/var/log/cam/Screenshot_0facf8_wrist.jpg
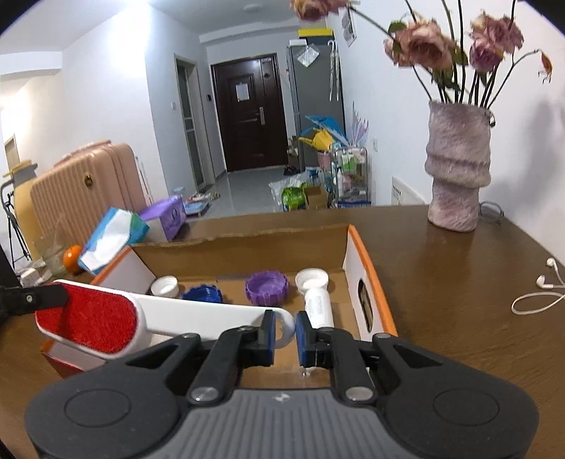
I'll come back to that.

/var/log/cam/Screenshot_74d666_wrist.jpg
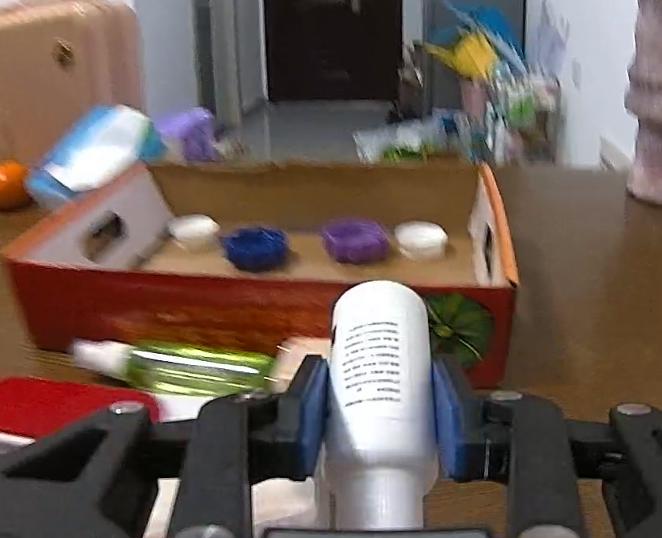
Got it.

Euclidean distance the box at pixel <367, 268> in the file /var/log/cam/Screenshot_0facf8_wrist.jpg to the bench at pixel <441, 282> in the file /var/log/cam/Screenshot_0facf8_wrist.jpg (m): 0.154
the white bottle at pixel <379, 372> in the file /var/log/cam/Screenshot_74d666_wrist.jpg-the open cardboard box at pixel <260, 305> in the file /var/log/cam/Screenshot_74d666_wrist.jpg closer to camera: white bottle
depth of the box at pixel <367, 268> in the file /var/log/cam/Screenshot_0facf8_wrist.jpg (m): 0.242
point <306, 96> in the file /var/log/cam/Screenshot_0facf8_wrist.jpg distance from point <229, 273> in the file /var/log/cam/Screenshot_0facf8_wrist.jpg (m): 2.776
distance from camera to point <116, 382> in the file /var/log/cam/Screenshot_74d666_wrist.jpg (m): 0.354
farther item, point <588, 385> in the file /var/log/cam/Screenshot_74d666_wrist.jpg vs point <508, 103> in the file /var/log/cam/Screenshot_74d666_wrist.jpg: point <508, 103> in the file /var/log/cam/Screenshot_74d666_wrist.jpg
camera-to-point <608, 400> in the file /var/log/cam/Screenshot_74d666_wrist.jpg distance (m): 0.316
